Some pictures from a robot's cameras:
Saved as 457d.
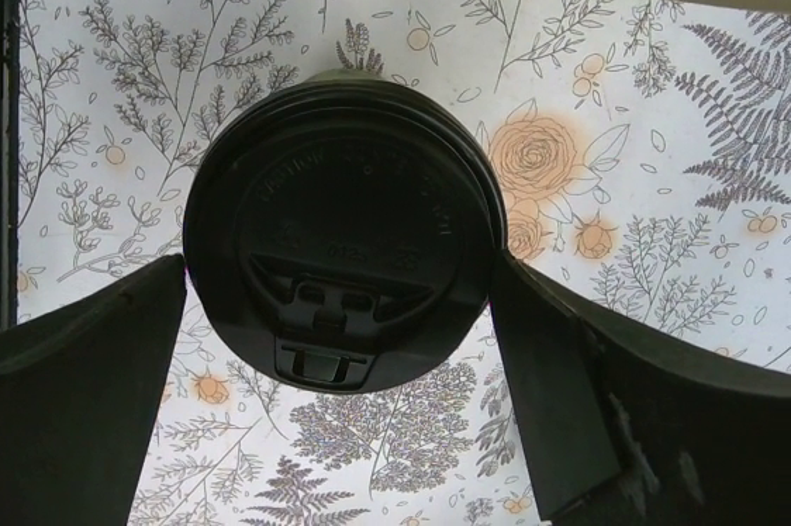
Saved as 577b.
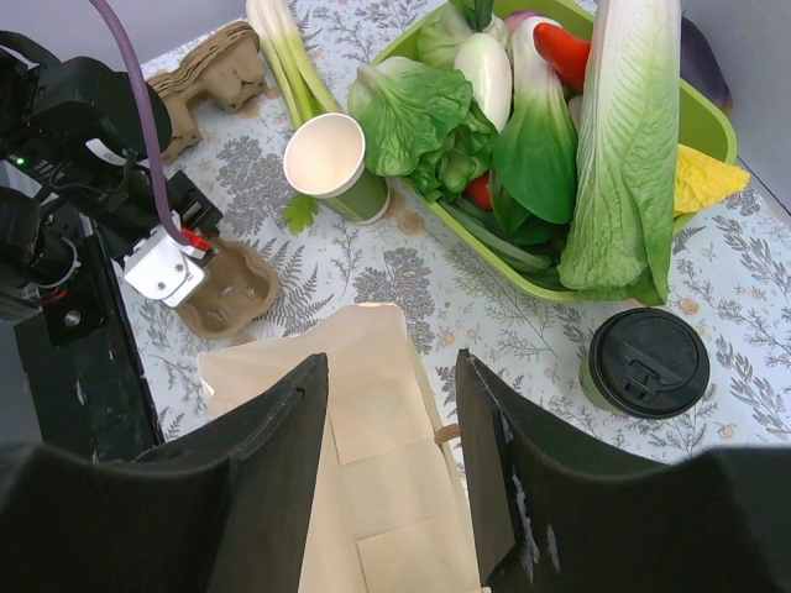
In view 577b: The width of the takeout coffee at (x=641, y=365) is nine centimetres.
